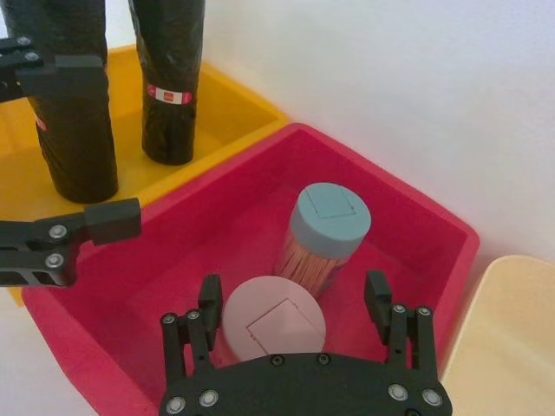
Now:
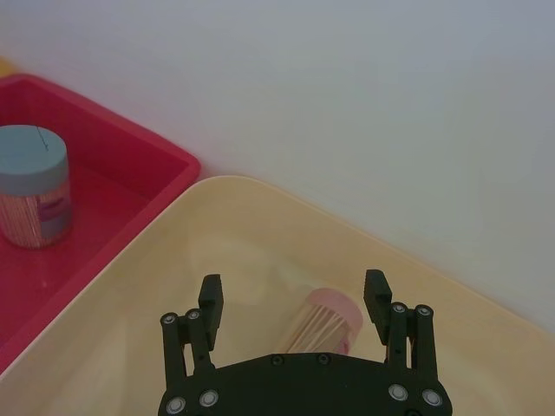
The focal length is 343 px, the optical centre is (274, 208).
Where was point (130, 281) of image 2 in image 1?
hidden
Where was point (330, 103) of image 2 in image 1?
out of view
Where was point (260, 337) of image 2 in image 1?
out of view
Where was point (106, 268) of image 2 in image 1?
[448, 367]
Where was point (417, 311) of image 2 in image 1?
on the gripper
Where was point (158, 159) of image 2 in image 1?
[425, 221]
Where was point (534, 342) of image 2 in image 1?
out of view
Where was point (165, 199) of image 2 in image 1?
[462, 277]
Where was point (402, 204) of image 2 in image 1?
out of view
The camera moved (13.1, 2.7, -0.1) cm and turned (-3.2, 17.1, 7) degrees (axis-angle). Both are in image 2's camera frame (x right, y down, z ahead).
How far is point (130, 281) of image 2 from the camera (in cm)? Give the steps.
Same point in image 1: hidden, so can't triangulate
Depth by eye ≈ 22.1 cm
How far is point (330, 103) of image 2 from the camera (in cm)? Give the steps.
Same point in image 1: out of view, so can't triangulate
Depth by eye ≈ 22.0 cm
